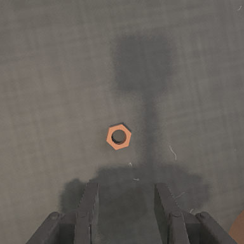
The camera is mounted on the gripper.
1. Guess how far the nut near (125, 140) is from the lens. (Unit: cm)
16.8 centimeters.
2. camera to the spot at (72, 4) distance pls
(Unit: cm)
Its depth is about 16.4 centimeters.
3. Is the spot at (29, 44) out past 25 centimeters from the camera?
No.
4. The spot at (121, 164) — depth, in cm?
I'd say 17.5 centimeters.
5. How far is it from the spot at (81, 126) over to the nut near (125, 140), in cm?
About 3.3 centimeters apart.
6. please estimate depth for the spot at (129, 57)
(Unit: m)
Depth: 0.173 meters.
